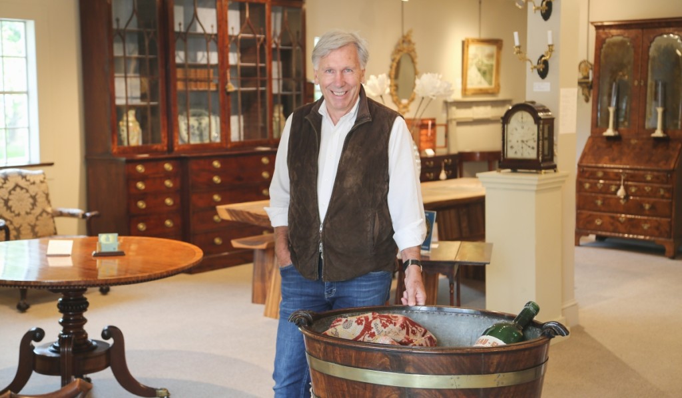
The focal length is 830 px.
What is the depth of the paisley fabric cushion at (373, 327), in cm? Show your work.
Opposite edges: (323, 332), (437, 341)
Real span ≈ 25.7 cm
Span in the image = √((437 - 323)² + (341 - 332)²) = 114 px
Distance from the camera = focal length · real span / span in the image = 830 · 25.7 / 114 = 187.1 cm
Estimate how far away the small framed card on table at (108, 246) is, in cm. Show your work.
Opposite edges: (92, 253), (124, 253)
Real span ≈ 14.4 cm
Span in the image = 124 - 92 = 32 px
Distance from the camera = focal length · real span / span in the image = 830 · 14.4 / 32 = 373.5 cm
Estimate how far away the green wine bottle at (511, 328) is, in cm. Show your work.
Opposite edges: (474, 346), (538, 305)
Real span ≈ 16.4 cm
Span in the image = √((538 - 474)² + (346 - 305)²) = 76 px
Distance from the camera = focal length · real span / span in the image = 830 · 16.4 / 76 = 179.1 cm
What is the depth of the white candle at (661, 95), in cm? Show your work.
Opposite edges: (661, 80), (660, 107)
Real span ≈ 24.1 cm
Span in the image = √((661 - 660)² + (107 - 80)²) = 27 px
Distance from the camera = focal length · real span / span in the image = 830 · 24.1 / 27 = 740.9 cm
